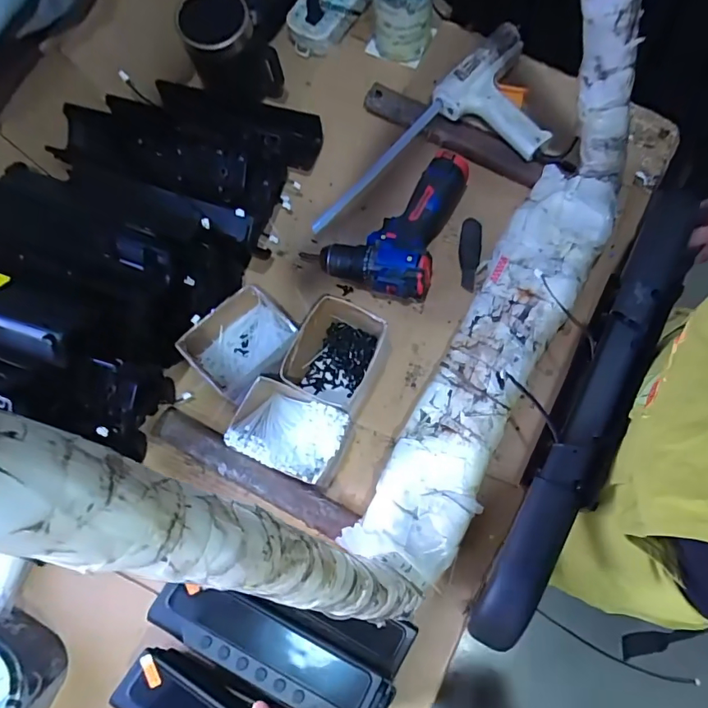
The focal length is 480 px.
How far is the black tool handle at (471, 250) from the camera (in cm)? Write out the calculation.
Edge pixels: (471, 218), (467, 291)
Actual span ~ 9.9 cm
Span in pixels = sqrt((471 - 467)**2 + (291 - 218)**2) = 73 px
Distance from the camera = focal length * actual span / span in pixels = 480 * 9.9 / 73 = 65.1 cm
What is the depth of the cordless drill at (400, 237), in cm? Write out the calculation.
Edge pixels: (321, 270), (468, 163)
Actual span ~ 24.0 cm
Span in pixels = sqrt((468 - 321)**2 + (270 - 163)**2) = 182 px
Distance from the camera = focal length * actual span / span in pixels = 480 * 24.0 / 182 = 63.3 cm
